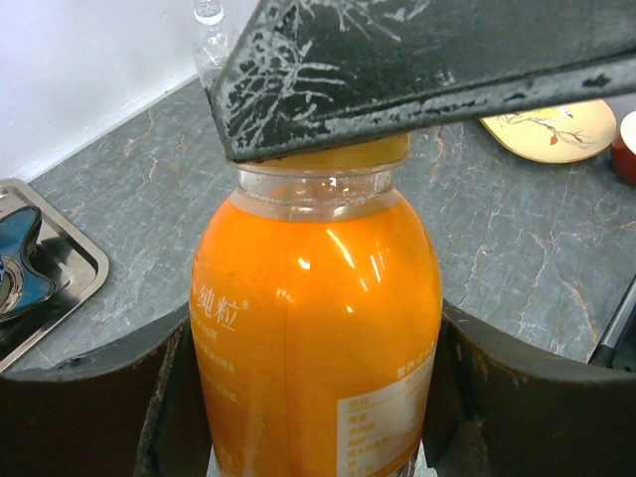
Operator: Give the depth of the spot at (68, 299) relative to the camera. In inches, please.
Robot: Estimated at 17.9 in.
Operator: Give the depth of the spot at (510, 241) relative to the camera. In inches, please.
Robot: Estimated at 19.2 in.
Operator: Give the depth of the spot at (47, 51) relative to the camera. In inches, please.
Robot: Estimated at 20.2 in.
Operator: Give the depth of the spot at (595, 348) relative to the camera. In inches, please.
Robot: Estimated at 16.4 in.
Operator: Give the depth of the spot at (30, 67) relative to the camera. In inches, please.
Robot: Estimated at 20.0 in.
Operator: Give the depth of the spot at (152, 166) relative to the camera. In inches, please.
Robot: Estimated at 22.3 in.
